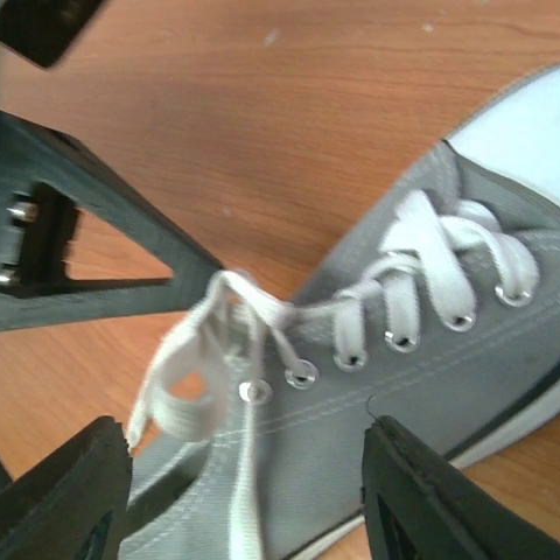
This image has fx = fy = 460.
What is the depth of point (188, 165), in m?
0.292
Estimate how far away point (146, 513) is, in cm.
15.2
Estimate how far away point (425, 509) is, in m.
0.061
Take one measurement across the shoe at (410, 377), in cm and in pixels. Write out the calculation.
Real size ≈ 8.1 cm
Edge pixels: (331, 252), (465, 464)
Apparent size = √((465 - 331)² + (464 - 252)²) = 251 px
